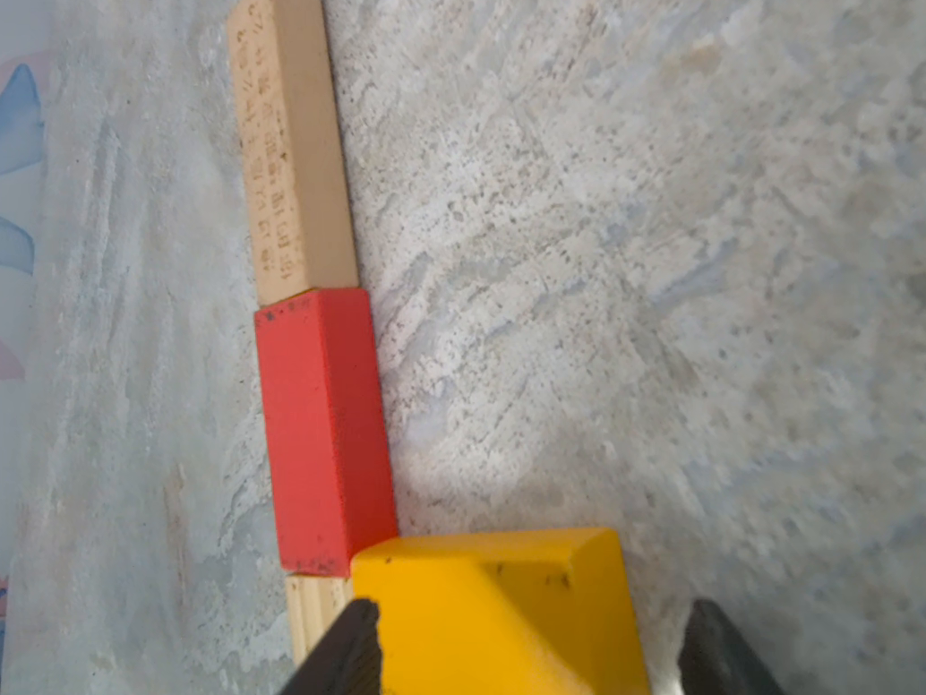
1. I need to line up with the yellow block located at column 505, row 627. How far sideways?
0.2 inches to the left.
2. How far are the pincers' tips from the long natural bar?
4.4 inches.
3. how much do i slide the jaws over and up or down so they're lined up on the red block located at column 324, row 432
1.9 inches to the left / 0.1 inches up.
4. What's the along-axis gap between the gripper tips and the red block located at column 324, row 432?
1.7 inches.
5. Along the approach vector, what's the offset from the TCP to the yellow block located at column 505, row 627?
0.2 inches.
